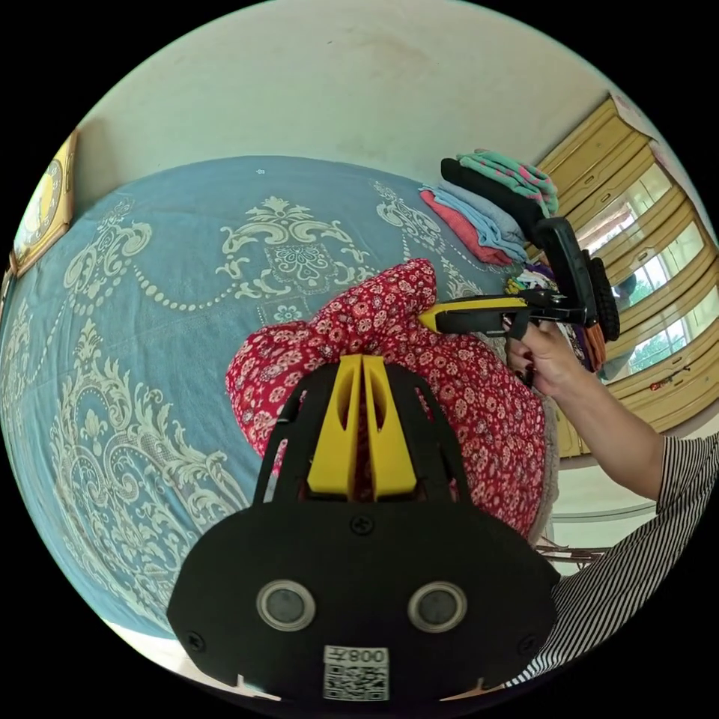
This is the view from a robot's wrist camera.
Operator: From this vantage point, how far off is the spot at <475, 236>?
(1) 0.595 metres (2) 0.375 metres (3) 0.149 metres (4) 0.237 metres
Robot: 1
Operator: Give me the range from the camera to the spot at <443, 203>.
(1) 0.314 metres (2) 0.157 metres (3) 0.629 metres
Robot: 3
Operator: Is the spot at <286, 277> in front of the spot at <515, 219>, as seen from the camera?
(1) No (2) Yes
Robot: 2
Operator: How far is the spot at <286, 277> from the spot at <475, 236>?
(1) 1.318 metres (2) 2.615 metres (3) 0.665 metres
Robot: 3
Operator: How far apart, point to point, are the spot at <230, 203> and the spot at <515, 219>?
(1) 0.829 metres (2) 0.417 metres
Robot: 1
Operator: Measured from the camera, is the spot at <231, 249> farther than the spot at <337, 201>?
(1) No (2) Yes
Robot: 1
